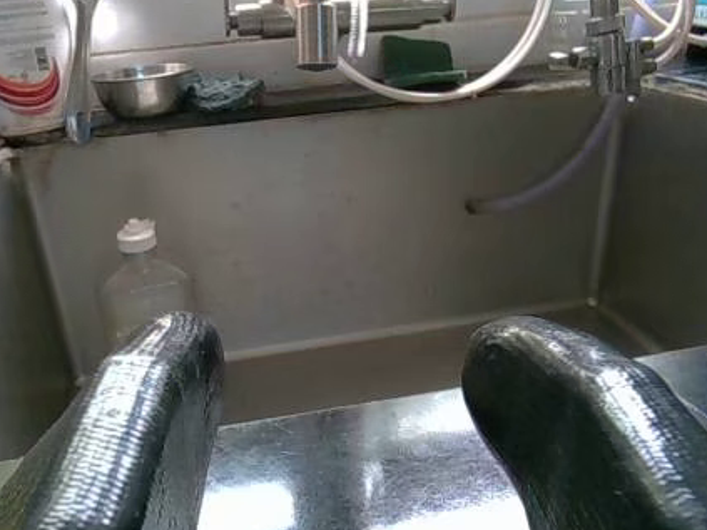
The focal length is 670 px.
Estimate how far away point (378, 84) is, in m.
0.539
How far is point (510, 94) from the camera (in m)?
0.580
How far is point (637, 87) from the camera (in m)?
0.474
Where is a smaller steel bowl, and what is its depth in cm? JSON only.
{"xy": [131, 92], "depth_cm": 52.4}
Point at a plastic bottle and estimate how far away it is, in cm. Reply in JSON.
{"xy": [0, 20], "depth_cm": 48.5}
